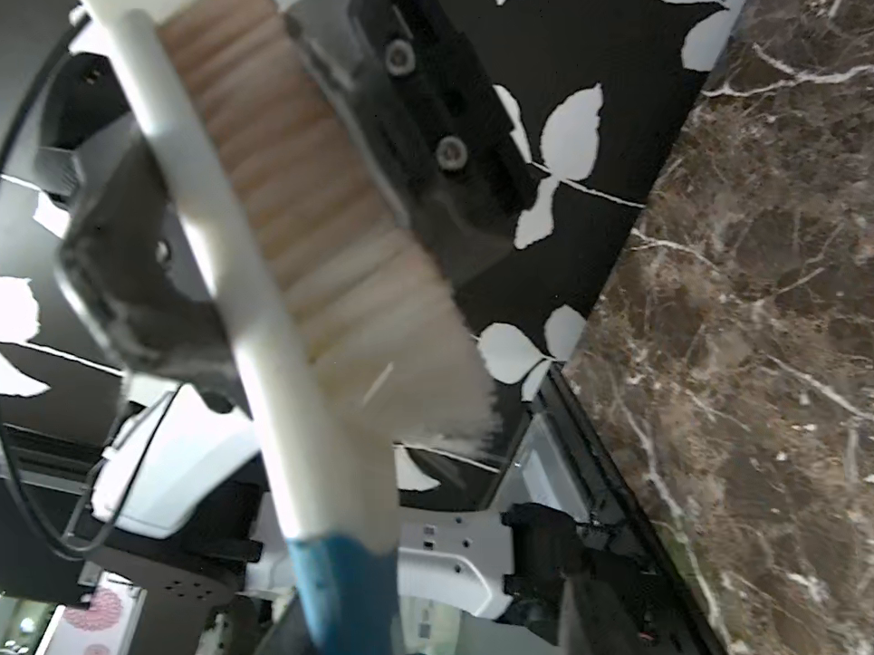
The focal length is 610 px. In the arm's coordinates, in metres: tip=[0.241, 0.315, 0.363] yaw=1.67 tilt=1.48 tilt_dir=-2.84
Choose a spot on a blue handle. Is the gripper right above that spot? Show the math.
Blue handle: at (362, 649)
Spot straight below the gripper: right of the picture
Gap right in the picture ≈ 0.011 m (measured parallel to the ground, though from here the point appears left of the landing spot)
Gap up in the picture ≈ -0.012 m
Picture right, in the arm's axes = (cos(yaw), sin(yaw)) = (cos(1.67), sin(1.67)) = (-0.099, 0.995)
Picture up, in the arm's axes = (-sin(yaw), cos(yaw)) = (-0.995, -0.099)
Move = gap right * picture right + gap up * picture up = 0.011 * (-0.099, 0.995) + (-0.012) * (-0.995, -0.099) = (0.011, 0.012) m
Target = tip + move = (0.241, 0.315) + (0.011, 0.012) = (0.252, 0.327) m
Length of the move = sqrt(0.011^2 + 0.012^2) = 0.016 m
Lined up (within 0.02 m)? 0.016 < 0.02, so yes
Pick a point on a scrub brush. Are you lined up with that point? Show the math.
Scrub brush: at (299, 223)
Spot straight below the gripper: right of the picture
Gap right in the picture ≈ 0.035 m (measured parallel to the ground, though from here the point appears left of the landing spot)
Gap up in the picture ≈ 0.028 m
Picture right, in the arm's axes = (cos(yaw), sin(yaw)) = (cos(1.67), sin(1.67)) = (-0.099, 0.995)
Picture up, in the arm's axes = (-sin(yaw), cos(yaw)) = (-0.995, -0.099)
Move = gap right * picture right + gap up * picture up = 0.035 * (-0.099, 0.995) + 0.028 * (-0.995, -0.099) = (-0.031, 0.032) m
Target = tip + move = (0.241, 0.315) + (-0.031, 0.032) = (0.210, 0.347) m
Length of the move = sqrt((-0.031)^2 + 0.032^2) = 0.045 m
Lined up (within 0.02 m)? 0.045 >= 0.02, so no
